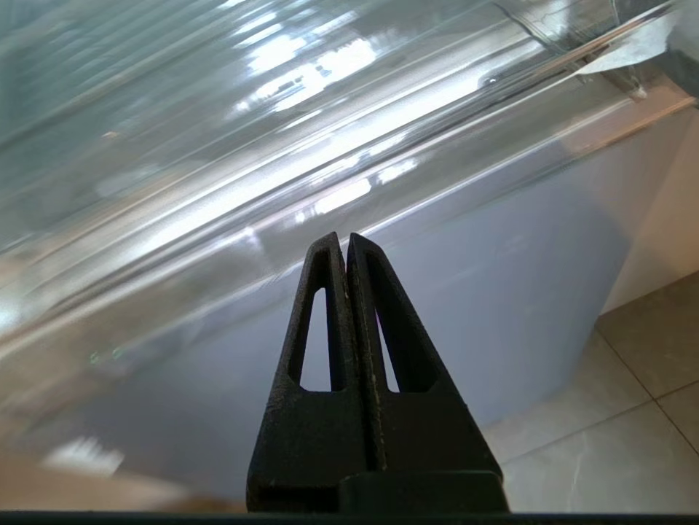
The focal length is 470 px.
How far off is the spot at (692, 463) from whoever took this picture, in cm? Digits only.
84.6
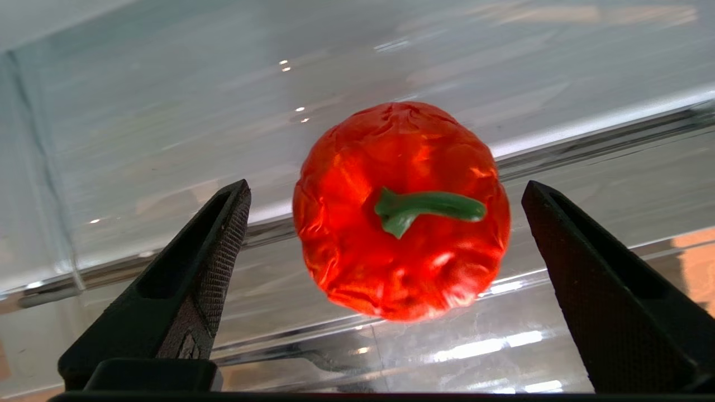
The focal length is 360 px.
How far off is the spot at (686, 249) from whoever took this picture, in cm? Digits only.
19.7
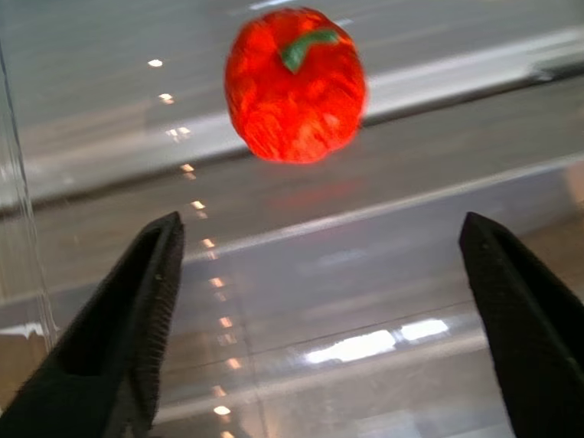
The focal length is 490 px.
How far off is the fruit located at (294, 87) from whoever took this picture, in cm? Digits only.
23.1
